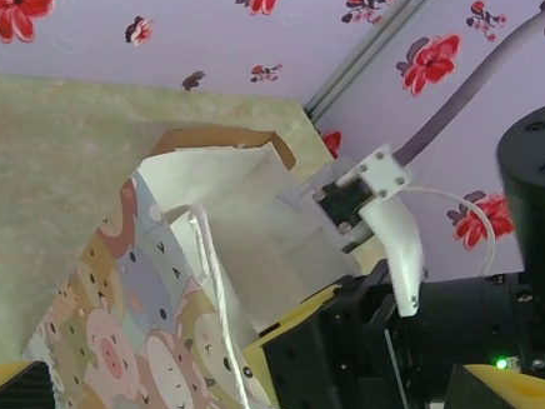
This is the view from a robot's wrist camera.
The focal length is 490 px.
Q: Check whether the bag @ <155, 354> sits less than 20 in away from the jaw tips. (Y/N)
A: Y
